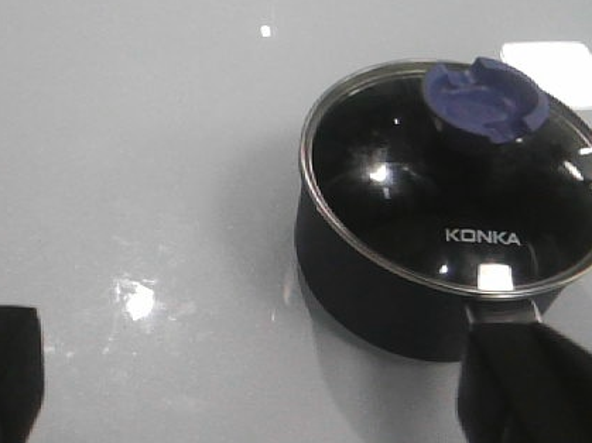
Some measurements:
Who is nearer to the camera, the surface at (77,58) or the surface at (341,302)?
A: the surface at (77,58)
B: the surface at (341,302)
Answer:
B: the surface at (341,302)
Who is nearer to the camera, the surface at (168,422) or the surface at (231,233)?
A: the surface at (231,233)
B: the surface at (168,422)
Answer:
B: the surface at (168,422)
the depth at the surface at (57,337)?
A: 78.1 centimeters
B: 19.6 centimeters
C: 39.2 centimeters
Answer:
C: 39.2 centimeters
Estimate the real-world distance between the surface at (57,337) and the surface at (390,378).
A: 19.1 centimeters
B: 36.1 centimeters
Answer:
A: 19.1 centimeters
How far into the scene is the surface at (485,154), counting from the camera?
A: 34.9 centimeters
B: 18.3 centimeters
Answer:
A: 34.9 centimeters
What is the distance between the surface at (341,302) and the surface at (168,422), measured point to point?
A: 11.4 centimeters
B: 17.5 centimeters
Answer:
A: 11.4 centimeters
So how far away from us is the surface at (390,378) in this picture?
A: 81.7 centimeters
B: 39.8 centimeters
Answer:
B: 39.8 centimeters
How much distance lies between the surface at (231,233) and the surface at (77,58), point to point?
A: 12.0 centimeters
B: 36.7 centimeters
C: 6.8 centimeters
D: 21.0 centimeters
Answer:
D: 21.0 centimeters
